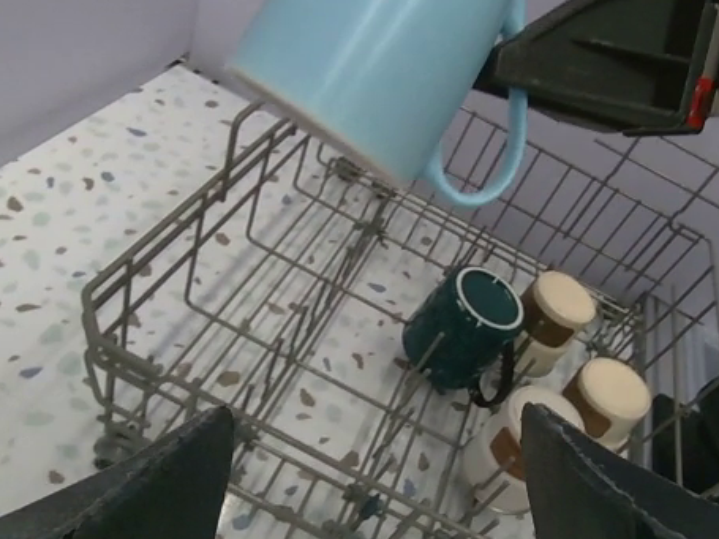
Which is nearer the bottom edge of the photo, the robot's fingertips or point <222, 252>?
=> the robot's fingertips
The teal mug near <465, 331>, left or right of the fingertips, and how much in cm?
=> right 5.6
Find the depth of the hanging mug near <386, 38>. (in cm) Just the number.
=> 19.9
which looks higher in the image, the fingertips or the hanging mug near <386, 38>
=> the hanging mug near <386, 38>
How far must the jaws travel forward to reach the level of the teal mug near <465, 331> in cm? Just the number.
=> 25.8
